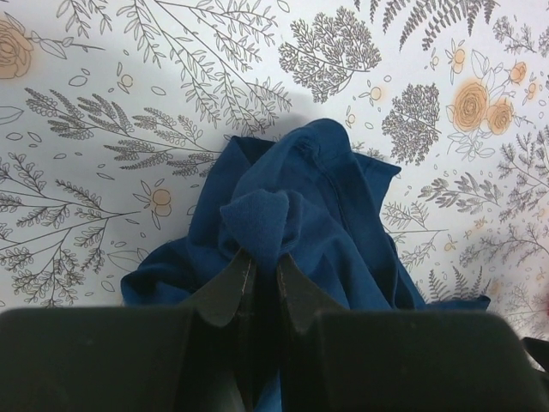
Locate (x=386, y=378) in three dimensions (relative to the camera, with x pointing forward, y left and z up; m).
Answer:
(0.030, -0.011, -0.015)

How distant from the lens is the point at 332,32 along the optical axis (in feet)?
0.699

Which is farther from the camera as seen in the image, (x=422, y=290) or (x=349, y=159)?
(x=422, y=290)

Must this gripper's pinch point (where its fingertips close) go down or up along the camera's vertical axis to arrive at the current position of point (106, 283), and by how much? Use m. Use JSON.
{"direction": "down", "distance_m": 0.028}

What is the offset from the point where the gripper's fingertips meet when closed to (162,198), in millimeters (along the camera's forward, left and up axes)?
(54, 62, 24)

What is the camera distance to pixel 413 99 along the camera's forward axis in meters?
0.252

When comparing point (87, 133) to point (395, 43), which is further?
point (395, 43)

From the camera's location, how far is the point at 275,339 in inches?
4.47

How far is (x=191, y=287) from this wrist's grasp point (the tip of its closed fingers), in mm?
49

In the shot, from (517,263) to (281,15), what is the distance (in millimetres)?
366

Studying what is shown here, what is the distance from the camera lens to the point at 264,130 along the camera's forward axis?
0.215 m

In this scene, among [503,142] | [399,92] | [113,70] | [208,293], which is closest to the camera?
[208,293]

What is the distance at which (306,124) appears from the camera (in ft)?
0.679

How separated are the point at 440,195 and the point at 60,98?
288 mm

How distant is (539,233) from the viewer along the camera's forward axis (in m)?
0.369

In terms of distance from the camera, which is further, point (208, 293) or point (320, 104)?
point (320, 104)

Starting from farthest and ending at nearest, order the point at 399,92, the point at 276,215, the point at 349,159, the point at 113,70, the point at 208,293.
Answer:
1. the point at 399,92
2. the point at 349,159
3. the point at 113,70
4. the point at 276,215
5. the point at 208,293

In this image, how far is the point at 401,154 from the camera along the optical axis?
263 mm

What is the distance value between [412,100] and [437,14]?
0.061 meters

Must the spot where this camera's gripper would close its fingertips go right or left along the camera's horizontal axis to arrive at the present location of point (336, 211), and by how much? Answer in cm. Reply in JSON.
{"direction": "right", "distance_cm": 4.9}

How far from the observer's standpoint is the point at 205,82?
0.194 metres

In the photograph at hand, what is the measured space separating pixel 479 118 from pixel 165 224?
0.883 feet

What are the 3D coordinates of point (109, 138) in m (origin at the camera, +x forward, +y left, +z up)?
(0.183, 0.087, 0.039)

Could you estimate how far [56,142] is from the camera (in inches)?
6.87

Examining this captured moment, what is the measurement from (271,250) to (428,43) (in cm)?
21.6

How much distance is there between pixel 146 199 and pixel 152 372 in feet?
0.591

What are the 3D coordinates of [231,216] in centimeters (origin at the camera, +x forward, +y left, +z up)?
(12.2, 1.3, -0.3)
